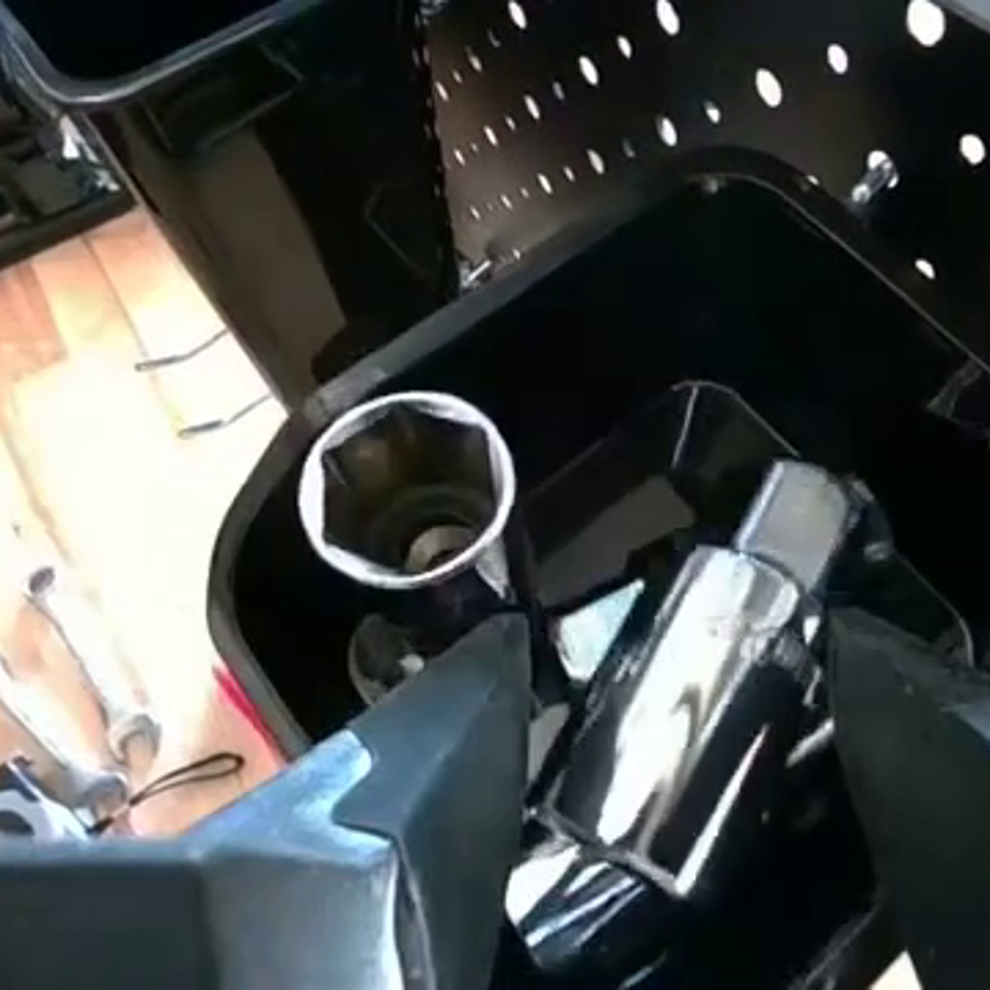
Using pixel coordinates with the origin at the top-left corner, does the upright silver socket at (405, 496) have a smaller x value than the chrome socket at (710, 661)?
yes
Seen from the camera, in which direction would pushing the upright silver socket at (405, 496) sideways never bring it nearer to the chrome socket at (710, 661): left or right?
left
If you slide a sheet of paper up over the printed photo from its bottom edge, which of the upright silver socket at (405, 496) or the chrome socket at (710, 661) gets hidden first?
the chrome socket
